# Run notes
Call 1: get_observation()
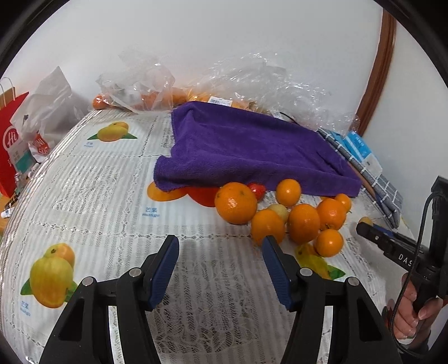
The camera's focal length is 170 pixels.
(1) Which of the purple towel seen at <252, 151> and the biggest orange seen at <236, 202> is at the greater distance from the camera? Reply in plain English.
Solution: Checking the purple towel seen at <252, 151> against the biggest orange seen at <236, 202>, the farther from the camera turns out to be the purple towel.
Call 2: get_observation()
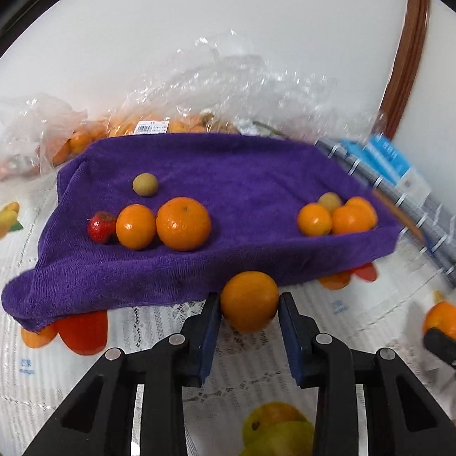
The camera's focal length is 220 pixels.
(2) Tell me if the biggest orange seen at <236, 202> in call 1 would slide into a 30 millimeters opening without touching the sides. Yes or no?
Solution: no
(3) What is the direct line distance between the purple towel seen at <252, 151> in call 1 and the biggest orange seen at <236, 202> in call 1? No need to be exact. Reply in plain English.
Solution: The straight-line distance between the purple towel seen at <252, 151> in call 1 and the biggest orange seen at <236, 202> in call 1 is 150 millimeters.
